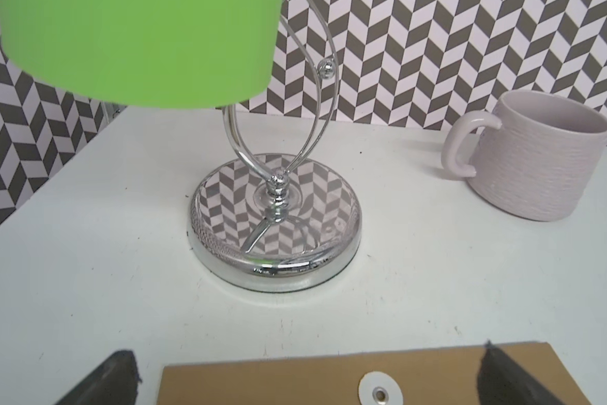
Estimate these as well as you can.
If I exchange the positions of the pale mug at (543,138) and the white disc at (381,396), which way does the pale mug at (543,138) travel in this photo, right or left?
Left.

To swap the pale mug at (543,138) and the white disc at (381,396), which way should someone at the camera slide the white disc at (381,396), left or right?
Right.

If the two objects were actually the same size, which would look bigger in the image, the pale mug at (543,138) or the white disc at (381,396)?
The white disc.

